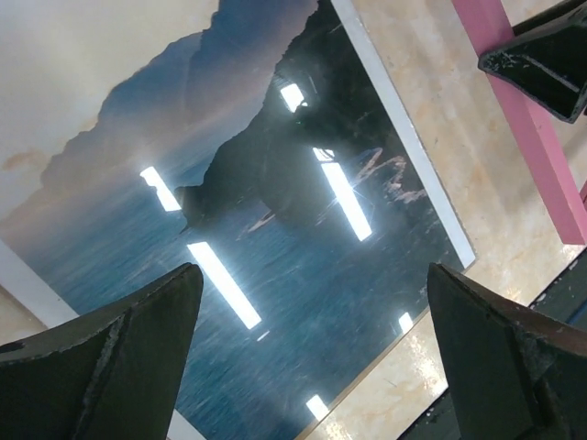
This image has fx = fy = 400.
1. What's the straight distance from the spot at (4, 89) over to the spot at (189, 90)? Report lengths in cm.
~10.0 centimetres
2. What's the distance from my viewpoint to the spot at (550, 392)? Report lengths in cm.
~6.9 centimetres
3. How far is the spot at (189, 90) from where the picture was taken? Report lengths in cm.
~26.1 centimetres
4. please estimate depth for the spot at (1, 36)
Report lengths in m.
~0.221 metres
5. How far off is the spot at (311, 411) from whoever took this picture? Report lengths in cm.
~33.1 centimetres
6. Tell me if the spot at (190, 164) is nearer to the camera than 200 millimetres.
no
